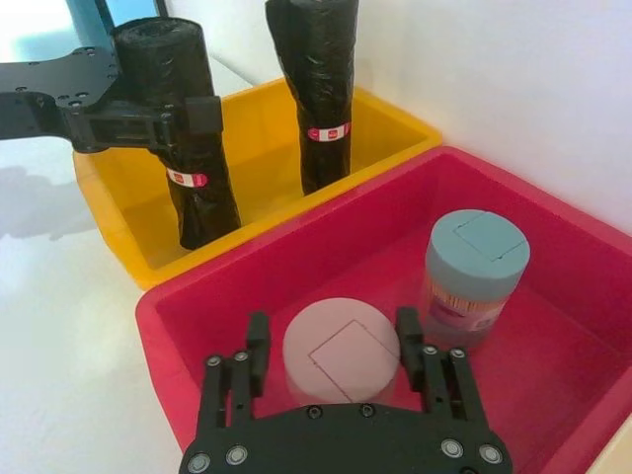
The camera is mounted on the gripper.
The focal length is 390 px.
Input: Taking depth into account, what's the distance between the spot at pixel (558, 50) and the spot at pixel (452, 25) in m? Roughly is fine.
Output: 0.07 meters
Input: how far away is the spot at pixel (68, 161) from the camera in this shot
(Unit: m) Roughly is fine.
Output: 0.40 meters
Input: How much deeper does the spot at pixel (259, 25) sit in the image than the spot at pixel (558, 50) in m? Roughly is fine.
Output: 0.24 meters
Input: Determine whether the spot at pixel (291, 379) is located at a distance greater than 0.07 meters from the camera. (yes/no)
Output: yes
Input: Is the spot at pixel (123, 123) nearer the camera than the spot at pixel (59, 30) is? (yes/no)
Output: yes
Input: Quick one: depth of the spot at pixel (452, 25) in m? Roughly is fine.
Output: 0.26 meters
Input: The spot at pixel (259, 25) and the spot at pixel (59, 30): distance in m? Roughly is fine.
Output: 1.31 meters
